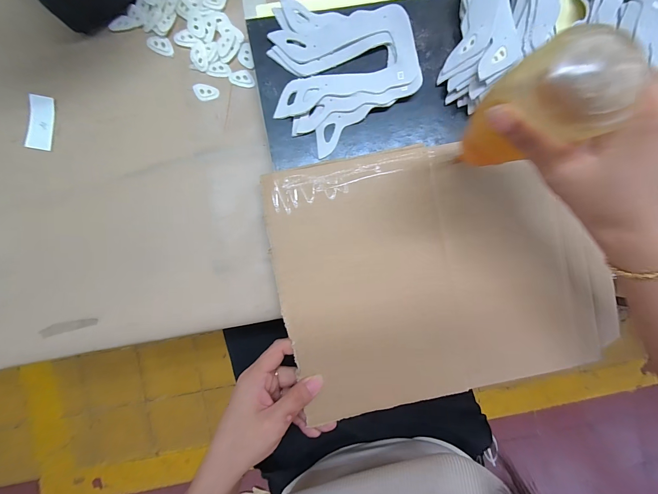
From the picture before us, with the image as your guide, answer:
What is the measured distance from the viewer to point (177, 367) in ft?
3.306

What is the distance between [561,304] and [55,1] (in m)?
0.543

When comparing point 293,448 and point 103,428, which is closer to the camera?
point 293,448

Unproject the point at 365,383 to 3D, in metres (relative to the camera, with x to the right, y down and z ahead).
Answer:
(0.036, 0.133, 0.283)

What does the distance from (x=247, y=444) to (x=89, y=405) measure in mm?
1190

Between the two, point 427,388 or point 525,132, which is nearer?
point 525,132

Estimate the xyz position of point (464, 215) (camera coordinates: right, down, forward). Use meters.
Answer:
(0.135, -0.031, 0.288)

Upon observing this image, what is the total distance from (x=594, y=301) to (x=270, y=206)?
334 millimetres

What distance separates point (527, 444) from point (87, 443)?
5.226 feet

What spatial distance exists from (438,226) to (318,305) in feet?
0.464

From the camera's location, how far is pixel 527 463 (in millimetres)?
1073

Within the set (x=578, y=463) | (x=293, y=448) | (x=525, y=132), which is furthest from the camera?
(x=578, y=463)

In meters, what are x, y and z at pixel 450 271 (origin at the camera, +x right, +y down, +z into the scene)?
(0.121, 0.025, 0.289)

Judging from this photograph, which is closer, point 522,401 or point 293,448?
point 293,448

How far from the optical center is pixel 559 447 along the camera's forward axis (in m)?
1.147

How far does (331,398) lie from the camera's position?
0.282m

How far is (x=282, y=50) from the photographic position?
273mm

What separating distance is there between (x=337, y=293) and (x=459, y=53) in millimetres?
250

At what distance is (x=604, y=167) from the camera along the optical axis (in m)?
0.164

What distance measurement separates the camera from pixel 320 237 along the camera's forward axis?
11.06 inches

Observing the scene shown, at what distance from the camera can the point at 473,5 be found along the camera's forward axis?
25.9 cm

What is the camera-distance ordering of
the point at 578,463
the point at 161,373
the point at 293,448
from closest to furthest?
1. the point at 293,448
2. the point at 161,373
3. the point at 578,463

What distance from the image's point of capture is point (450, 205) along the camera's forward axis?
11.32 inches
